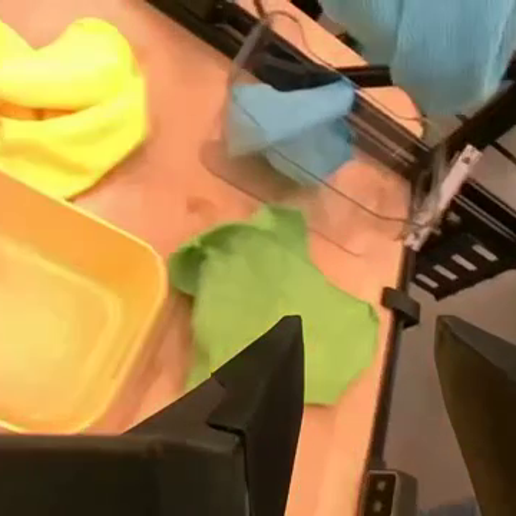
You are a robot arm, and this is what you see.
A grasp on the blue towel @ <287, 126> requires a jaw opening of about 84 mm.
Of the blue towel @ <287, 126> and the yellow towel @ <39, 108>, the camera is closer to the yellow towel.
